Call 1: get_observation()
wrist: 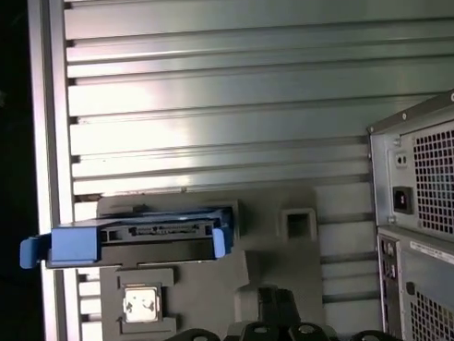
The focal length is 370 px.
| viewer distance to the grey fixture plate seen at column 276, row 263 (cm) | 36.2 |
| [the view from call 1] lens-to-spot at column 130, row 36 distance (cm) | 38.0 |
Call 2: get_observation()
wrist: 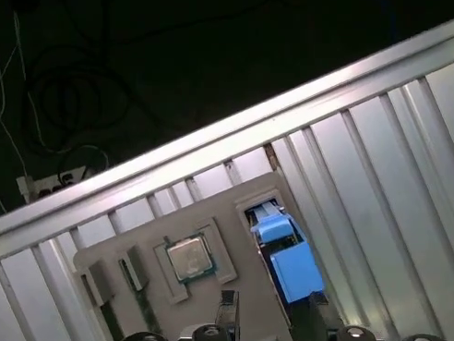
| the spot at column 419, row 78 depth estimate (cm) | 33.4 |
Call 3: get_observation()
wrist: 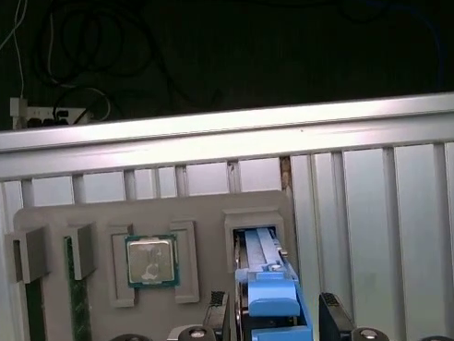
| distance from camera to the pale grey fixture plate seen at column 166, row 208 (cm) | 27.5 |
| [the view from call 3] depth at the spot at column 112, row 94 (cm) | 112.0 |
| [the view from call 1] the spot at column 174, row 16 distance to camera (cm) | 37.9 |
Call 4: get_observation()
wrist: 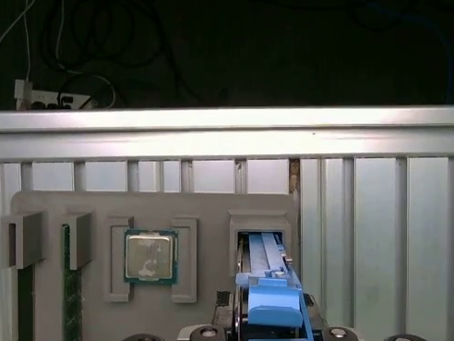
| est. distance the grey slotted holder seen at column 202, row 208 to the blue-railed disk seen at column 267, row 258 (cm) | 9.4 |
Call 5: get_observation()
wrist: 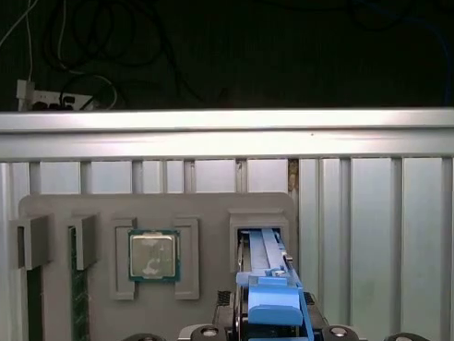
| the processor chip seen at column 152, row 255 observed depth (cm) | 26.5 |
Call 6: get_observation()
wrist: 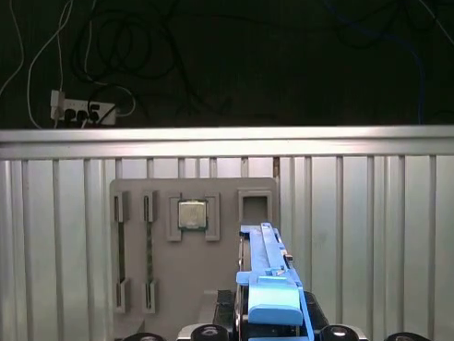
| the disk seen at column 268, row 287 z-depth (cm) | 13.2 |
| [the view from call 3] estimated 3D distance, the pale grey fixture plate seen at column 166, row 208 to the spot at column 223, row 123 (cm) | 7.7 |
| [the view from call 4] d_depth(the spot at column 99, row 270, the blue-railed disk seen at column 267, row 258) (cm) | 9.0 |
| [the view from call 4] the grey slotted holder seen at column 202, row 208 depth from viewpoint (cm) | 26.5 |
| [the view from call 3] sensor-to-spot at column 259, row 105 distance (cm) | 109.8 |
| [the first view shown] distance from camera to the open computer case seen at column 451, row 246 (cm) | 23.8 |
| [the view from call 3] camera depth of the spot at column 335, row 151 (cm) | 27.7 |
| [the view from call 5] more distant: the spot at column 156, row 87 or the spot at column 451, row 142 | spot at column 156, row 87 |
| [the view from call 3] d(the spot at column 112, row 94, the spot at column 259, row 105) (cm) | 44.5 |
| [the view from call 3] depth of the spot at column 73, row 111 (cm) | 112.4 |
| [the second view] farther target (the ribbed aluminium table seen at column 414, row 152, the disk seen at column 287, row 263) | ribbed aluminium table |
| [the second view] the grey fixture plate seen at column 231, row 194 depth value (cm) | 33.8 |
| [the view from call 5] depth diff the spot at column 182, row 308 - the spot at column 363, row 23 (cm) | -80.9 |
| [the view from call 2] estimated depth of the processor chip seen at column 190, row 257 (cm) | 32.7 |
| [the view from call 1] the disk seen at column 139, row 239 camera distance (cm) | 21.7 |
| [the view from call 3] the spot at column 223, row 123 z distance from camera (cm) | 27.9 |
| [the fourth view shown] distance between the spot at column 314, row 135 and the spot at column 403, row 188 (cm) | 7.8 |
